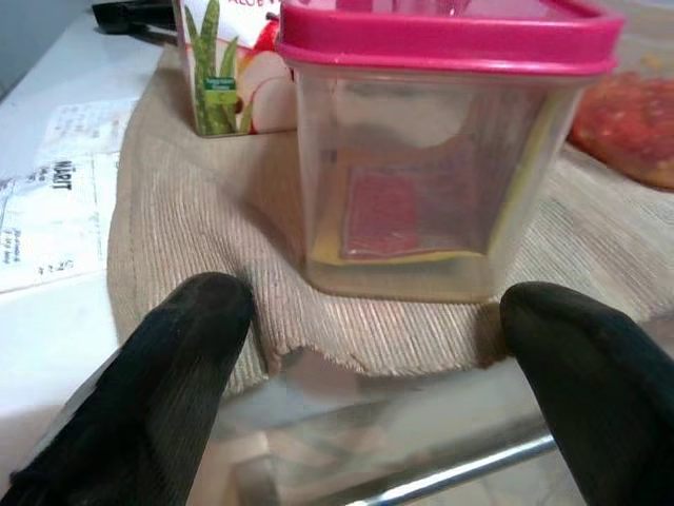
How far does the spot at pixel <397, 104> lie from the point of view of this shot? [mm] A rough figure will do. Tell me briefly.
The depth is 81 millimeters.
Need depth of the juice carton at <228, 67> from the camera. [mm] A rough figure will do. Tell me briefly.
Somewhere near 168 millimeters.
Along the viewing direction, how far away is the spot at pixel <314, 244>? [mm] A rough figure will do. Tell me briefly.
105 millimeters, roughly.
please estimate depth for the spot at pixel <156, 36>
[mm] A rough figure will do. Tell me briefly.
Estimated at 347 millimeters.
Who's closer to the camera, the spot at pixel <522, 351> or the spot at pixel <647, 232>? Tell me briefly.
The spot at pixel <522, 351> is closer to the camera.
